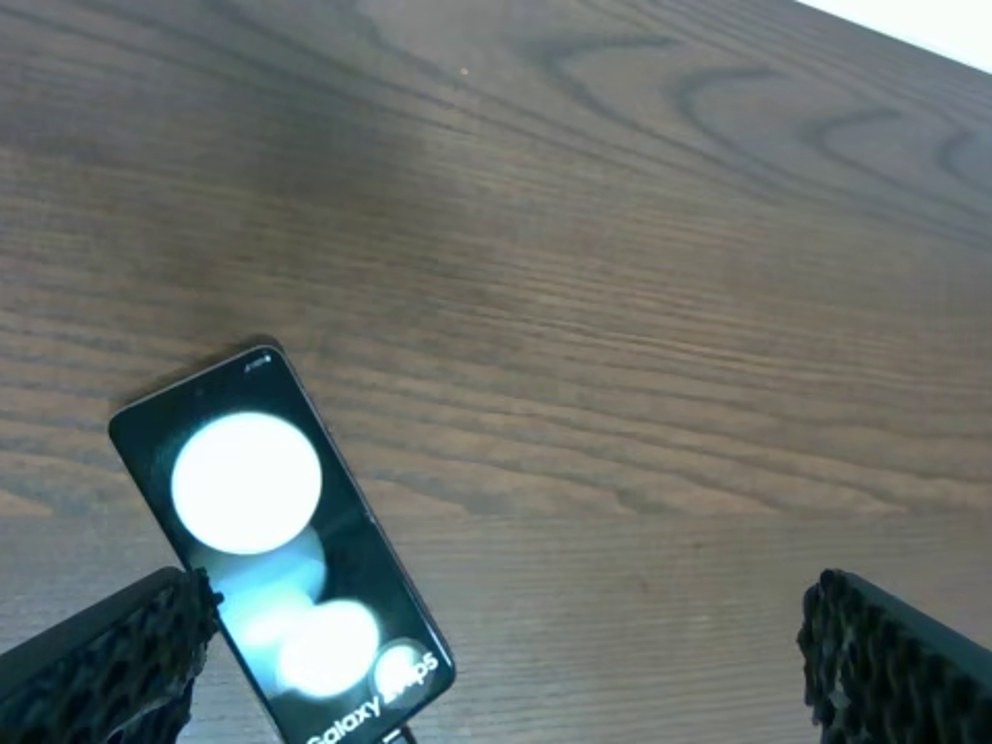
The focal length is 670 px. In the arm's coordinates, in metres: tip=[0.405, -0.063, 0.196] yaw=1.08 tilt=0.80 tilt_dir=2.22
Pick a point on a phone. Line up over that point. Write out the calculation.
Phone: at (253, 497)
Where the gripper would land: (312, 565)
Offset right in the picture ≈ -0.025 m
Offset up in the picture ≈ 0.025 m
Picture right, in the arm's axes = (cos(yaw), sin(yaw)) = (cos(1.08), sin(1.08)) = (0.471, 0.882)
Picture up, in the arm's axes = (-sin(yaw), cos(yaw)) = (-0.882, 0.471)
Move = offset right × picture right + offset up × picture up = -0.025 × (0.471, 0.882) + 0.025 × (-0.882, 0.471) = (-0.034, -0.010) m
New position = tip + move = (0.405, -0.063) + (-0.034, -0.010) = (0.371, -0.073) m
Distance to move = √((-0.034)² + (-0.010)²) = 0.035 m
Already lined up (within 0.02 m)? 0.035 ≥ 0.02, so no
